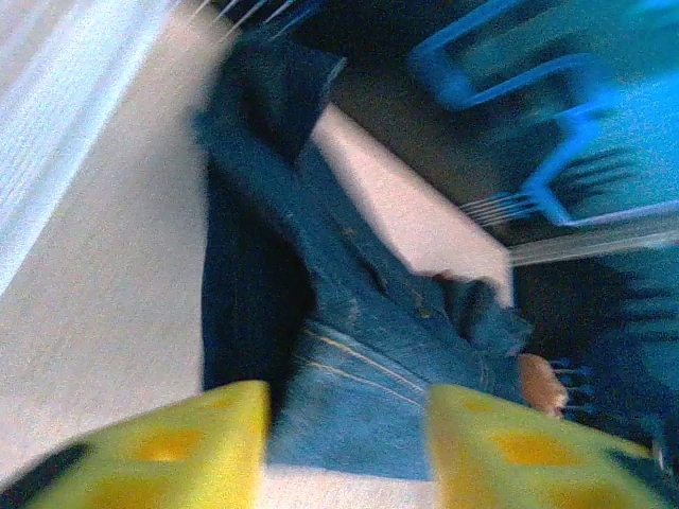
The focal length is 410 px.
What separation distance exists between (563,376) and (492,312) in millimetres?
371

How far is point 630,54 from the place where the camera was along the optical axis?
0.456 m

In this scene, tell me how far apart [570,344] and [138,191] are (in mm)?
893

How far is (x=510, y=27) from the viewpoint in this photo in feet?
1.415

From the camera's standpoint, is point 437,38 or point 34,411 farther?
point 437,38

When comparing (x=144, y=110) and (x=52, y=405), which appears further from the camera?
(x=144, y=110)

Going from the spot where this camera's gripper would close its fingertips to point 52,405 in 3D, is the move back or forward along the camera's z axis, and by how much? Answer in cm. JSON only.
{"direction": "forward", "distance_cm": 18.5}

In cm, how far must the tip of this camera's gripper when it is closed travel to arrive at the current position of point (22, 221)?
19.3

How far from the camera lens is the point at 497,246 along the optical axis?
947 millimetres

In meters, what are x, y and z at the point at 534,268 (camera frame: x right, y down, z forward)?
(0.466, 0.036, 0.983)

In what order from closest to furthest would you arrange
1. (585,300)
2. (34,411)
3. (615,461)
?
(615,461) < (34,411) < (585,300)

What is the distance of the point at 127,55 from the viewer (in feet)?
0.813

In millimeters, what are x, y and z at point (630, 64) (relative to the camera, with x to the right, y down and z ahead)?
(334, -218, 469)

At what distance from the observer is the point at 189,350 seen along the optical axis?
1.172 feet

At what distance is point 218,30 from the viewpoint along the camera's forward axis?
44.4 centimetres

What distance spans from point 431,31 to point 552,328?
0.732 m

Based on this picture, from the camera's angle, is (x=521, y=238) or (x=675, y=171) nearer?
(x=675, y=171)

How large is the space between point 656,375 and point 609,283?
7.66 inches

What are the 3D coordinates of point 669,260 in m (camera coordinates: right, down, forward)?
(0.654, 0.013, 0.808)

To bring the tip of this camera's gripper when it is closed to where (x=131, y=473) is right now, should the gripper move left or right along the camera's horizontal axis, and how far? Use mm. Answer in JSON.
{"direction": "left", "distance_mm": 31}

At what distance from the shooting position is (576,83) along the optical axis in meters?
0.500

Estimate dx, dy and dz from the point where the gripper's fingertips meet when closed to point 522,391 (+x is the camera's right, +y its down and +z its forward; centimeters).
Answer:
(33.8, 22.2, 66.8)

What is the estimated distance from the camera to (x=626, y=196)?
29.10 inches

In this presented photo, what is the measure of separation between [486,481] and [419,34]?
48.0 cm

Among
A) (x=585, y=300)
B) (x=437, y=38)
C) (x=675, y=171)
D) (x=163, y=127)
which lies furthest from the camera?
(x=585, y=300)

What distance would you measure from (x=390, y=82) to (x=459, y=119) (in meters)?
0.122

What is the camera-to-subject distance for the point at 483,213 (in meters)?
0.843
